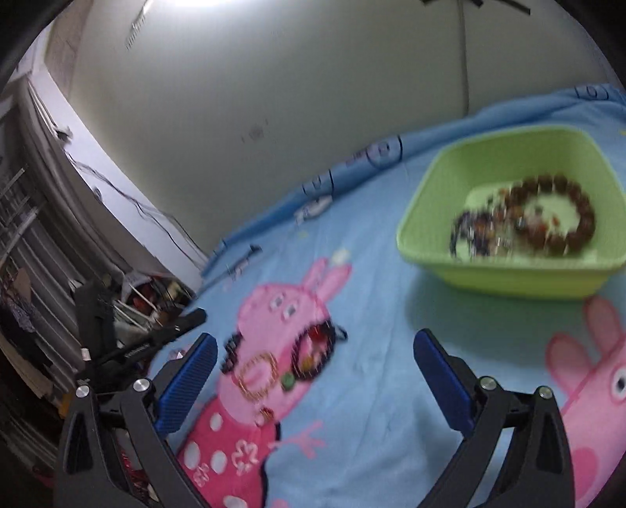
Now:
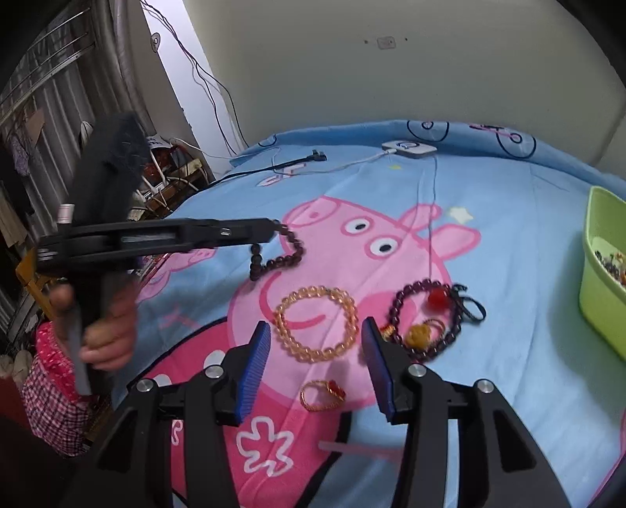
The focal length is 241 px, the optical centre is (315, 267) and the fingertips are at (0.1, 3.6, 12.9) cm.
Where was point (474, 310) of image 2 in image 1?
[339, 333]
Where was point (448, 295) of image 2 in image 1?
[322, 329]
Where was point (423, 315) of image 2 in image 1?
[312, 348]
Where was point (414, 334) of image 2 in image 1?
[302, 364]
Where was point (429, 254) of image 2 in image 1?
[316, 303]
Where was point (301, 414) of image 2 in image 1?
[258, 432]
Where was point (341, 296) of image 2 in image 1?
[268, 355]
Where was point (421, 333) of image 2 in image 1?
[306, 362]
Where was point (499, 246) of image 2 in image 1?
[367, 268]
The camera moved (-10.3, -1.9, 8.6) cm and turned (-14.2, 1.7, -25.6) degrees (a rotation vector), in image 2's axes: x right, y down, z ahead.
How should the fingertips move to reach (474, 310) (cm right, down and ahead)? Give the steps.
In image 1: (339, 333)
Lens distortion: too large to triangulate
Depth by eye ≈ 13.4 cm
Right of the camera ≈ 10.7 cm
Down from the camera ≈ 2.9 cm
From the fingertips = (right, down, depth) - fingertips = (10.7, 2.9, 13.4) - (0.1, 3.6, 12.9) = (10.6, -0.7, 0.5) cm
Between the fingers? no
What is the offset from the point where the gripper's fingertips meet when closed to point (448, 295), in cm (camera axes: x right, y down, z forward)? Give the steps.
In image 1: (322, 329)
Lens distortion: too large to triangulate
Depth by eye ≈ 14.2 cm
Right of the camera ≈ 8.9 cm
Down from the camera ≈ 1.9 cm
From the fingertips = (right, down, depth) - fingertips = (8.9, 1.9, 14.2) - (0.1, 3.6, 12.9) = (8.8, -1.7, 1.3) cm
Between the fingers? no
